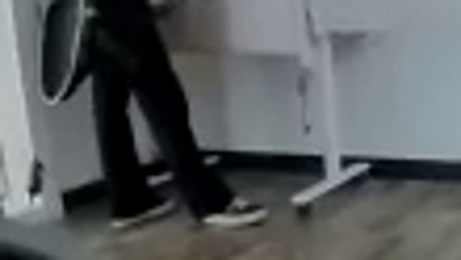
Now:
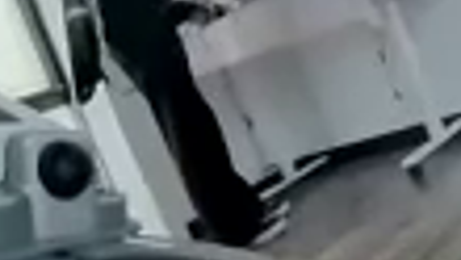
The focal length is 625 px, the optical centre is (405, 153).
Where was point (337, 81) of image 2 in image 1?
[249, 92]
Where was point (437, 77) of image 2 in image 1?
[348, 120]
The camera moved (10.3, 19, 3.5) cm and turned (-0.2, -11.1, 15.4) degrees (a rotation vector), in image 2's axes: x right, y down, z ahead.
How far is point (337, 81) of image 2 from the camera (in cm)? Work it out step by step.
Match in image 1: (249, 92)
Lens distortion: small
Without the rotation = (249, 92) rotated by (0.2, 11.1, -15.4) degrees = (361, 118)
Shift in y = 118 - 81 = 37 px
Pixels from centre = 118 - 153 = -35 px
Depth = (focal length × move down - pixels from centre × move ahead) / shift = (625 × 19 - (-35) × 3.5) / 37 = (11875 - (-122.5)) / 37 = 11997.5 / 37 = 324.3 cm
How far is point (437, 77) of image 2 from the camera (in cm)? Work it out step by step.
Match in image 1: (348, 120)
Lens distortion: small
Without the rotation = (348, 120) rotated by (0.2, 11.1, -15.4) degrees = (461, 118)
Shift in y = 118 - 77 = 41 px
Pixels from centre = 118 - 153 = -35 px
Depth = (focal length × move down - pixels from centre × move ahead) / shift = (625 × 19 - (-35) × 3.5) / 41 = (11875 - (-122.5)) / 41 = 11997.5 / 41 = 292.6 cm
